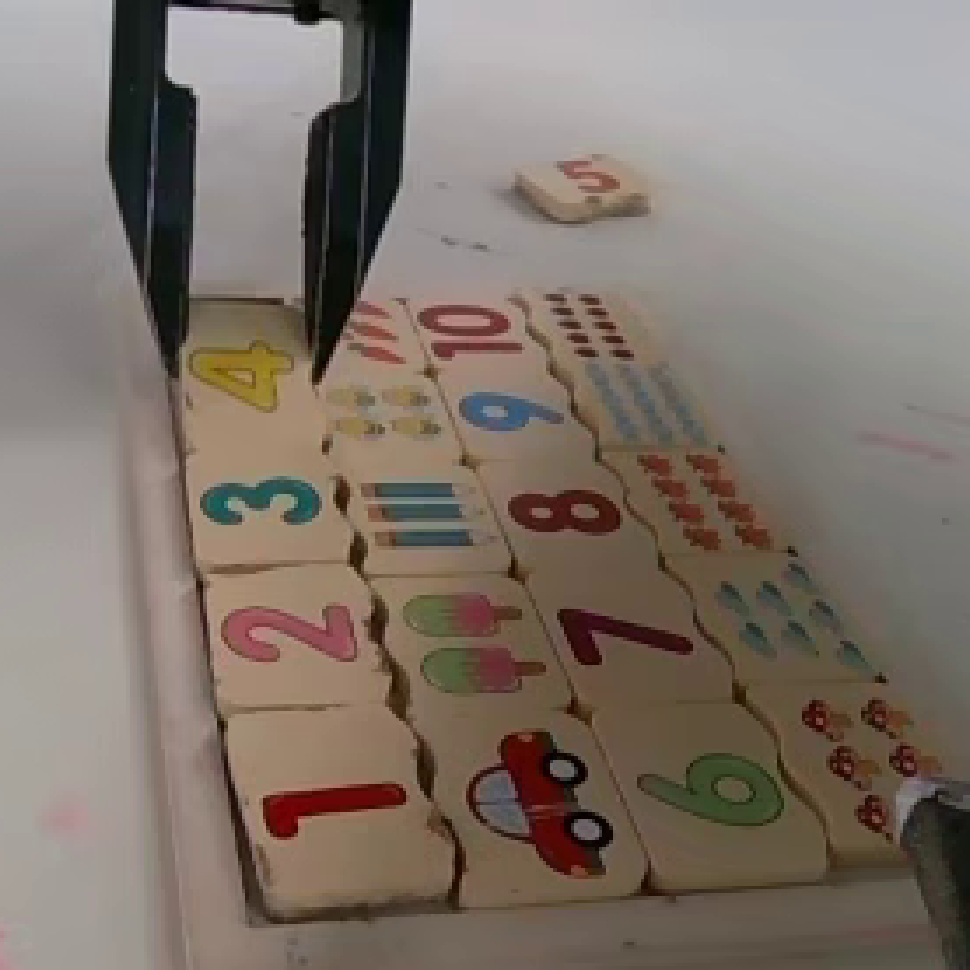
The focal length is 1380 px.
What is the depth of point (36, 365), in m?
0.290
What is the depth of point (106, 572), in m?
0.238
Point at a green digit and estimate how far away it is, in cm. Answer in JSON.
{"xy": [726, 789], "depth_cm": 20.5}
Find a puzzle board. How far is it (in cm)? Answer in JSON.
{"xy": [565, 660], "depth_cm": 22.5}
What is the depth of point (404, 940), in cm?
18.1
